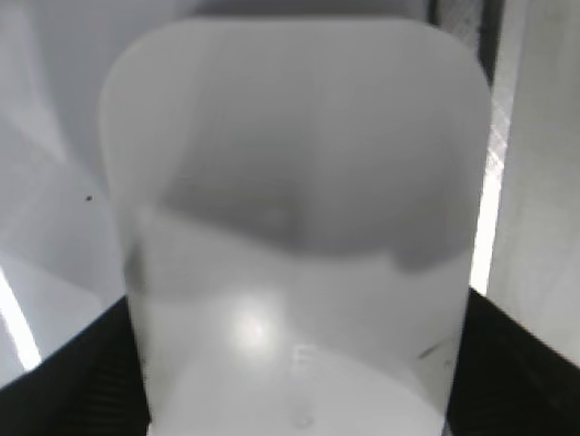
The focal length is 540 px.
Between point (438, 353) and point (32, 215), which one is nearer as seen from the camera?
point (438, 353)

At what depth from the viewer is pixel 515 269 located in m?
0.15

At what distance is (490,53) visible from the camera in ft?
0.38

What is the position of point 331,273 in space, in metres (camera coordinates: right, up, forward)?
(0.007, -0.010, 0.094)

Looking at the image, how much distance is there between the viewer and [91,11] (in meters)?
0.11

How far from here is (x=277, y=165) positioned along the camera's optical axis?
88 millimetres

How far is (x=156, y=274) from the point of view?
95mm

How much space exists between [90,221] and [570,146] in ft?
0.40

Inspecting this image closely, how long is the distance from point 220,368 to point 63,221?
6.4cm

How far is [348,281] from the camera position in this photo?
0.313ft

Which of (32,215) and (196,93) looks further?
(32,215)

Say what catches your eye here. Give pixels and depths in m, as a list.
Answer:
- white glossy oblong eraser (295, 260): 0.093 m

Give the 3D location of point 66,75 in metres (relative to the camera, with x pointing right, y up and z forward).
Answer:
(-0.048, 0.031, 0.119)

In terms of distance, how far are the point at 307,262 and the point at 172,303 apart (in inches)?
0.99

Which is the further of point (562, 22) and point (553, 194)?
point (553, 194)

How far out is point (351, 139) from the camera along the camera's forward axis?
89 millimetres

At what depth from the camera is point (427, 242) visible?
0.10 m

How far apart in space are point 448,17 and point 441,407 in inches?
3.18
